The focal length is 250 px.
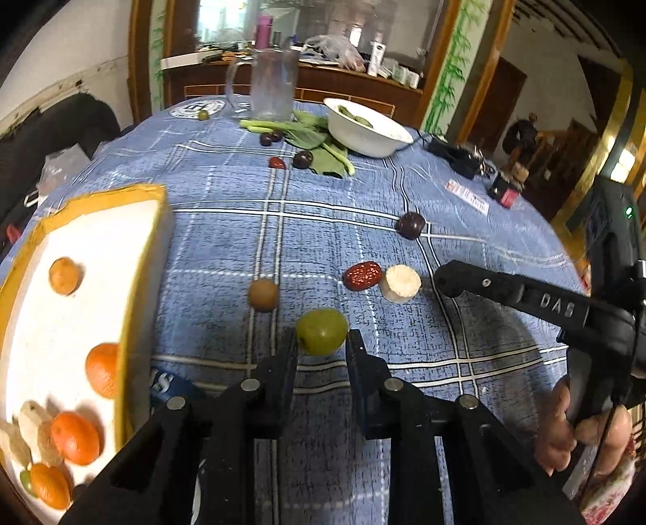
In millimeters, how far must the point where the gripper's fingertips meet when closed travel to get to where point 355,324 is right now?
46

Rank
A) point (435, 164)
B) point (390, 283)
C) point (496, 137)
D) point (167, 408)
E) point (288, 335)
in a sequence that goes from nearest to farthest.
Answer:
point (167, 408) → point (288, 335) → point (390, 283) → point (435, 164) → point (496, 137)

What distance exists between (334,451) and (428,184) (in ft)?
1.173

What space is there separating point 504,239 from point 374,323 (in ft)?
0.899

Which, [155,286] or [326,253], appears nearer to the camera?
[155,286]

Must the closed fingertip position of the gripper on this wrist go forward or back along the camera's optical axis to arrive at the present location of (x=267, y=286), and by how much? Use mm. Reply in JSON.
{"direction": "forward", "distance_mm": 27}

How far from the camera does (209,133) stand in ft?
1.096

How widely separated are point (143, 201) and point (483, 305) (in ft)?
1.073

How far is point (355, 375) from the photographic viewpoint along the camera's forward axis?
0.086 meters

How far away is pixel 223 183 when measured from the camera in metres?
0.245

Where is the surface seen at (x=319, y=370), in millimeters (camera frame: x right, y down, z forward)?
(-1, 61, 146)

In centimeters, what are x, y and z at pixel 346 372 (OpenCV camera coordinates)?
(1.6, 6.3, 14.7)

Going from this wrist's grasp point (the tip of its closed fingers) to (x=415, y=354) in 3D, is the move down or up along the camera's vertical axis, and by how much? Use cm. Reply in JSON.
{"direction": "down", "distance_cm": 2.5}

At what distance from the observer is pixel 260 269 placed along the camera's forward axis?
0.186 m

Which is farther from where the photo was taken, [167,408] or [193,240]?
[193,240]

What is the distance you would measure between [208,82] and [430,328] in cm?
123.4

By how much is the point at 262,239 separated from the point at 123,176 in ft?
0.747

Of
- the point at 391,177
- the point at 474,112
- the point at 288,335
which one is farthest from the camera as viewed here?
the point at 474,112

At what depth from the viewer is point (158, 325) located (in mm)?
143

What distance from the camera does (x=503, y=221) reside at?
0.330 m

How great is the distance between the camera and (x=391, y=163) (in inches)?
13.84

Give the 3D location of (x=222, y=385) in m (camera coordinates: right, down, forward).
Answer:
(-0.059, 0.068, 0.129)

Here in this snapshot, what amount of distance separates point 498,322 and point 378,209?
0.569 feet

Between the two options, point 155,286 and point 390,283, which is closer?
point 155,286

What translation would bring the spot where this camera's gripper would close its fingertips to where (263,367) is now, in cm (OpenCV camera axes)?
(-2.3, 0.2, -4.0)

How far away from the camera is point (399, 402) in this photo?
6.7 cm

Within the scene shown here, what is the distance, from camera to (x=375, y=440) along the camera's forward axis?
123 millimetres
